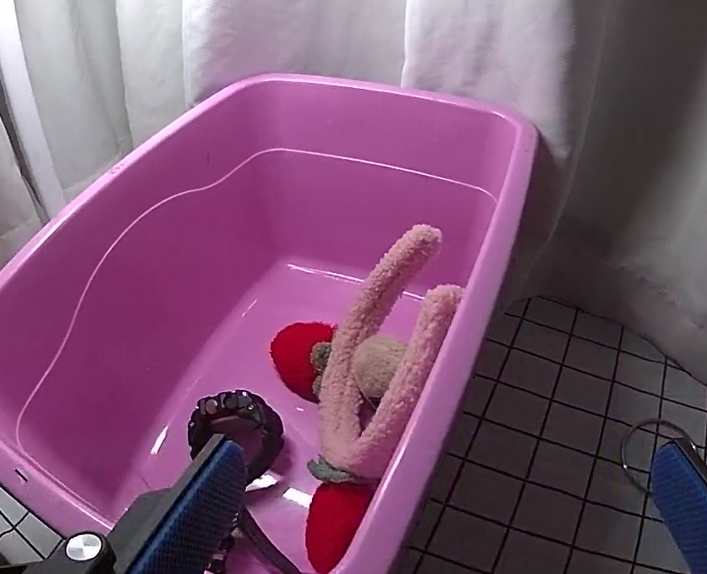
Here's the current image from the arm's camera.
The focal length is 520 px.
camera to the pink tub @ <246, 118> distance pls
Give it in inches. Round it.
The camera is 16 inches from the pink tub @ <246, 118>.
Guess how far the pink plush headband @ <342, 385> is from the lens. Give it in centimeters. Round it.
Its depth is about 37 centimeters.
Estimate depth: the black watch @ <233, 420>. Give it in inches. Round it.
13 inches.
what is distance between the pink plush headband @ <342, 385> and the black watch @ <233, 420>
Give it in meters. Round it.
approx 0.08 meters
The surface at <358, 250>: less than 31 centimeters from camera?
no
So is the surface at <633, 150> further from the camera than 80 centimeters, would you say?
no
